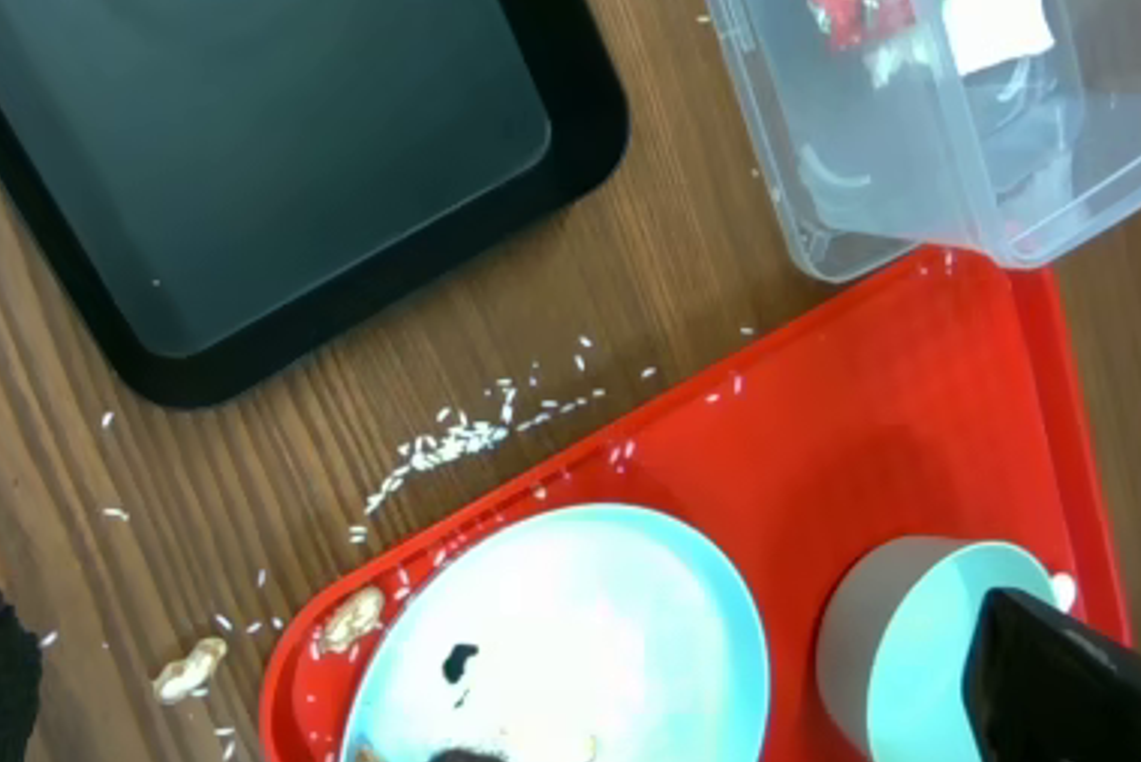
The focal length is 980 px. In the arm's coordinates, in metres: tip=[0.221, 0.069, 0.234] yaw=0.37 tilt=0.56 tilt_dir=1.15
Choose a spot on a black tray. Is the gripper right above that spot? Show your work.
Black tray: at (531, 167)
Going straight down, the gripper lands at: (186, 342)
Gap right in the picture ≈ 0.124 m
Gap up in the picture ≈ 0.061 m
Picture right, in the arm's axes = (cos(yaw), sin(yaw)) = (cos(0.37), sin(0.37)) = (0.932, 0.362)
Picture up, in the arm's axes = (-sin(yaw), cos(yaw)) = (-0.362, 0.932)
Move = gap right × picture right + gap up × picture up = 0.124 × (0.932, 0.362) + 0.061 × (-0.362, 0.932) = (0.093, 0.102) m
Target = tip + move = (0.221, 0.069) + (0.093, 0.102) = (0.314, 0.171) m
Distance to move = √(0.093² + 0.102²) = 0.138 m
Lined up (within 0.02 m)? 0.138 ≥ 0.02, so no
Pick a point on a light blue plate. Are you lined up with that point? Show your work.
Light blue plate: at (597, 597)
Going straight down, the gripper lands at: (186, 342)
Gap right in the picture ≈ 0.154 m
Gap up in the picture ≈ -0.107 m
Picture right, in the arm's axes = (cos(yaw), sin(yaw)) = (cos(0.37), sin(0.37)) = (0.932, 0.362)
Picture up, in the arm's axes = (-sin(yaw), cos(yaw)) = (-0.362, 0.932)
Move = gap right × picture right + gap up × picture up = 0.154 × (0.932, 0.362) + (-0.107) × (-0.362, 0.932) = (0.182, -0.044) m
Target = tip + move = (0.221, 0.069) + (0.182, -0.044) = (0.403, 0.025) m
Distance to move = √(0.182² + (-0.044)²) = 0.187 m
Lined up (within 0.02 m)? 0.187 ≥ 0.02, so no
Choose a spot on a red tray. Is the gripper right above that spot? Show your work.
Red tray: at (883, 426)
Going straight down, the gripper lands at: (186, 342)
Gap right in the picture ≈ 0.307 m
Gap up in the picture ≈ -0.050 m
Picture right, in the arm's axes = (cos(yaw), sin(yaw)) = (cos(0.37), sin(0.37)) = (0.932, 0.362)
Picture up, in the arm's axes = (-sin(yaw), cos(yaw)) = (-0.362, 0.932)
Move = gap right × picture right + gap up × picture up = 0.307 × (0.932, 0.362) + (-0.050) × (-0.362, 0.932) = (0.304, 0.065) m
Target = tip + move = (0.221, 0.069) + (0.304, 0.065) = (0.525, 0.134) m
Distance to move = √(0.304² + 0.065²) = 0.311 m
Lined up (within 0.02 m)? 0.311 ≥ 0.02, so no
